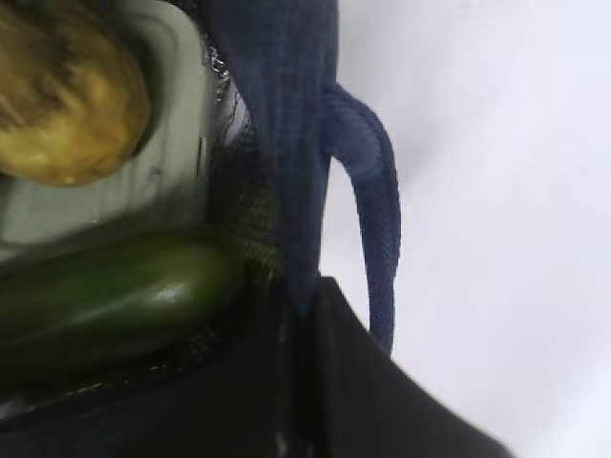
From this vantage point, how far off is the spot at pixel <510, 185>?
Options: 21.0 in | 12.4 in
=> 12.4 in
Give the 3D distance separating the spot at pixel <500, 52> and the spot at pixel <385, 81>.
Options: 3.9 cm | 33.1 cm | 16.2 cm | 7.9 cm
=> 7.9 cm
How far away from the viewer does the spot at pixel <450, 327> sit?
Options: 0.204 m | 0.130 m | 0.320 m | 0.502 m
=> 0.320 m
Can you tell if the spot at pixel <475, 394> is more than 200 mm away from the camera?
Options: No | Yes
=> Yes
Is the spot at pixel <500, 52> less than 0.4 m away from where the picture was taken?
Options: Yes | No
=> Yes
